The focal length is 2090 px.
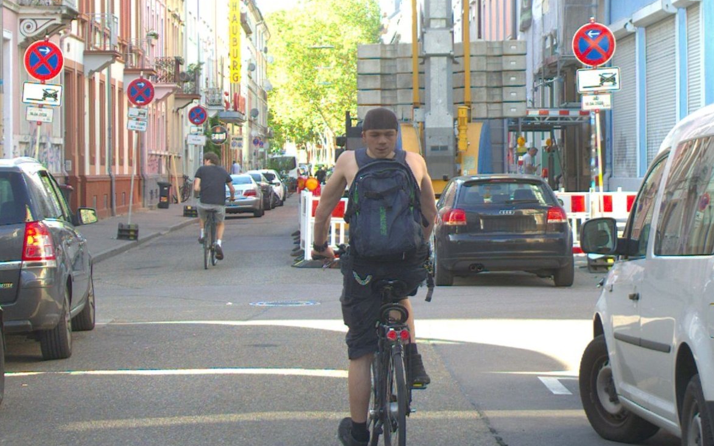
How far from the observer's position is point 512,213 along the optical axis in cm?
2574

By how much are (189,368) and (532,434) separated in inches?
164

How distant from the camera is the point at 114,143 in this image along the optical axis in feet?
186

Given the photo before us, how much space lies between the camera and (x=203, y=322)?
19830 mm

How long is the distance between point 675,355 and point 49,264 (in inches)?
292

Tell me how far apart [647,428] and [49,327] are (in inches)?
236

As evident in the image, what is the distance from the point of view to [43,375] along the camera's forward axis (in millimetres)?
15264

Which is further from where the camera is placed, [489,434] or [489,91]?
[489,91]

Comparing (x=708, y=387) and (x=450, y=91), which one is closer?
(x=708, y=387)

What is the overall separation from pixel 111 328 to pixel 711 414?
10891 mm

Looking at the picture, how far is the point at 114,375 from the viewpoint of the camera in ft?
50.0

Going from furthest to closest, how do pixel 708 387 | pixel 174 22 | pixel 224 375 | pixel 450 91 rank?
pixel 174 22 → pixel 450 91 → pixel 224 375 → pixel 708 387

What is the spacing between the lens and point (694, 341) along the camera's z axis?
9148 mm

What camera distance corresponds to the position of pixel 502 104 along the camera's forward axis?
1547 inches

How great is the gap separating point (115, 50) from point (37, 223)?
38469 millimetres

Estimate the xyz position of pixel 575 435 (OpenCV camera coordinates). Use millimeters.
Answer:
(1238, 1197, 11857)

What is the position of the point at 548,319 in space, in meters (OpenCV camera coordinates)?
(1.83, 0.92, 20.04)

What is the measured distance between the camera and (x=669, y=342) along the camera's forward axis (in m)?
9.82

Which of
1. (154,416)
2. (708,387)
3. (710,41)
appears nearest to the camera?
(708,387)

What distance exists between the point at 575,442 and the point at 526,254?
1433 cm

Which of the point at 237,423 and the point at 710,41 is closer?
the point at 237,423

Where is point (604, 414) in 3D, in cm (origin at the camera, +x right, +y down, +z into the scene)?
(138, 107, 1171)

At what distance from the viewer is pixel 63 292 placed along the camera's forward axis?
15968 mm
